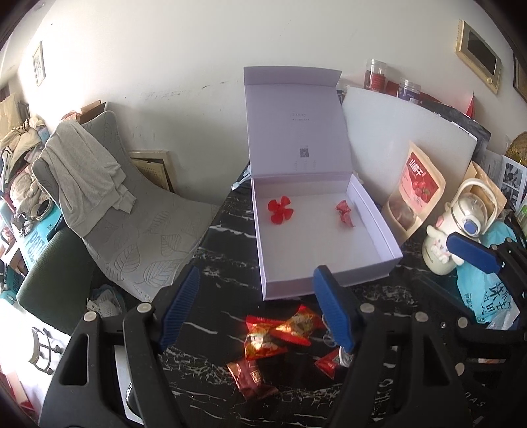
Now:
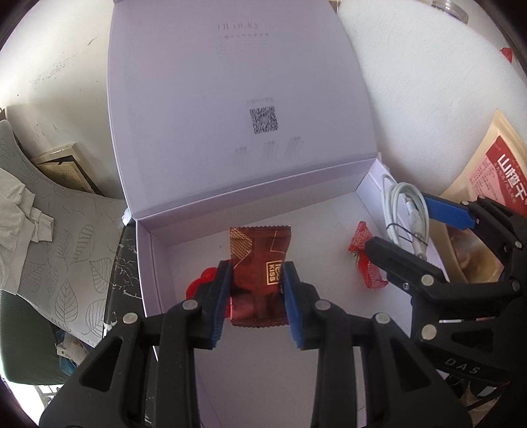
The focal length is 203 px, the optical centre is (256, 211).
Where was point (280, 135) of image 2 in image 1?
[309, 159]
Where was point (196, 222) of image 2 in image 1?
[274, 187]
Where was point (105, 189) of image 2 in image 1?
[180, 192]
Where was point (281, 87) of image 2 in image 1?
[311, 141]
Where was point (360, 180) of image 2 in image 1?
[346, 186]
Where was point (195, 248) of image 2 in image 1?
[269, 200]
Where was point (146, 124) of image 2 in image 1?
[263, 146]
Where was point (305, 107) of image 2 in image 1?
[319, 150]
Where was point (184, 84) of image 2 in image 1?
[278, 135]
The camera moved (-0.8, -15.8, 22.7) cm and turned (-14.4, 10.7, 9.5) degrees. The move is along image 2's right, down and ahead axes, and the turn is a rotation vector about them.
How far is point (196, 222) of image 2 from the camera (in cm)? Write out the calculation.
Same point in image 1: (274, 187)
Lens distortion: small
Without the rotation = (274, 187) rotated by (14.4, -10.7, -9.5) degrees = (227, 133)
Disparity in y = 133 - 222 = -89 px
Pixels from centre = 133 - 211 = -78 px
Depth = (focal length * move down - pixels from centre * move ahead) / disparity = (203 * (-15.8) - (-78) * 22.7) / (-89) = (-3207.4 - (-1770.6)) / (-89) = -1436.8 / (-89) = 16.1 cm
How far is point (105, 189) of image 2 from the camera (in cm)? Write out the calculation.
Same point in image 1: (180, 192)
Lens distortion: too large to triangulate
Depth ≈ 62.3 cm
